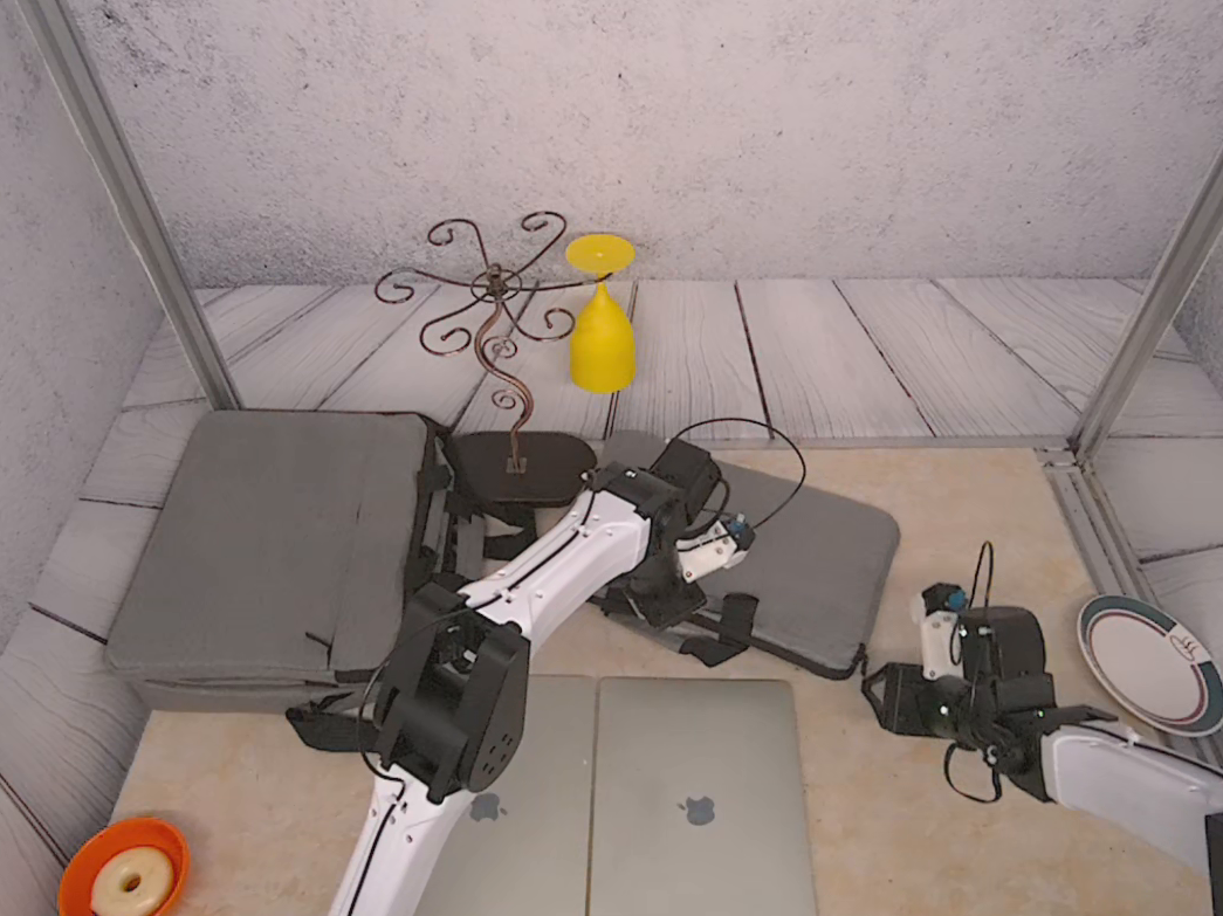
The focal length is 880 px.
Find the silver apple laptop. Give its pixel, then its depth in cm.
(487, 890), 108.8 cm
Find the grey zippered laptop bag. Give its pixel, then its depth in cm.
(284, 556), 101.4 cm
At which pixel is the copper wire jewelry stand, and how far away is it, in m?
(514, 466), 1.188 m
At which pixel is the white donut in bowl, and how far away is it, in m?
(129, 888), 0.817 m
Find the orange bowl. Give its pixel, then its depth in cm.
(76, 876), 81.2 cm
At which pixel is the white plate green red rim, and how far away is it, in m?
(1153, 666), 1.022 m
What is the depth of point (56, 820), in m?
0.850
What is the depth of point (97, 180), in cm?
93.2
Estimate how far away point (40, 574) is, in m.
0.832
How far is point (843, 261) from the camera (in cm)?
106.3
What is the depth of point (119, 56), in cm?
87.5
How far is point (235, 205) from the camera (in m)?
0.999
